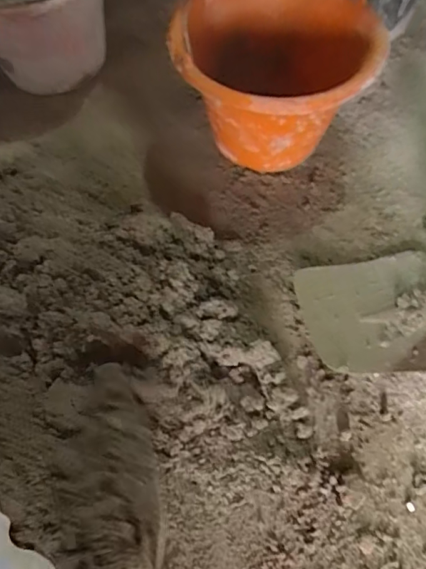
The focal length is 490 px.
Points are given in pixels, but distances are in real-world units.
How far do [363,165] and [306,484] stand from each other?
0.455 metres

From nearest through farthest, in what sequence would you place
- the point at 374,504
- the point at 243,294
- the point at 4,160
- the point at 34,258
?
the point at 374,504 < the point at 34,258 < the point at 243,294 < the point at 4,160

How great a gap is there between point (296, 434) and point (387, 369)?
129 millimetres

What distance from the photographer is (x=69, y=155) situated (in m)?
0.727

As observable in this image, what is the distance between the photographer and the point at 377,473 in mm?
501

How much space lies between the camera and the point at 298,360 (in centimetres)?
56.4

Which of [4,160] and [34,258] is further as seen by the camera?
[4,160]

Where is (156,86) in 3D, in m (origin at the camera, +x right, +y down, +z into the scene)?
(-0.087, -0.300, 0.768)

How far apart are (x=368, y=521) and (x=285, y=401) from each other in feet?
0.460

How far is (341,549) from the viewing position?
1.513 feet

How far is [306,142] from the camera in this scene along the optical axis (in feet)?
2.193

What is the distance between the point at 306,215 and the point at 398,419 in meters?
0.293

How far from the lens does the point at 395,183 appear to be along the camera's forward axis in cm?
70.8

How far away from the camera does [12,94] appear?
775 millimetres

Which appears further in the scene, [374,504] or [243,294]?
[243,294]

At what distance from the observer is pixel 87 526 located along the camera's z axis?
42.3 centimetres

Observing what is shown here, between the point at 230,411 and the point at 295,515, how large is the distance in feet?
0.397

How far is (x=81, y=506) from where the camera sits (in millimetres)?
429

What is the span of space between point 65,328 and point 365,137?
521mm

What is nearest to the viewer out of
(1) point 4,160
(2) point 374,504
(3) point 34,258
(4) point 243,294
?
(2) point 374,504

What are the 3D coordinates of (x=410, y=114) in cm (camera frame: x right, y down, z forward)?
(30.3, -25.9, 78.3)

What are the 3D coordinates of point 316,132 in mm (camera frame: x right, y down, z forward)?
(133, -195, 653)
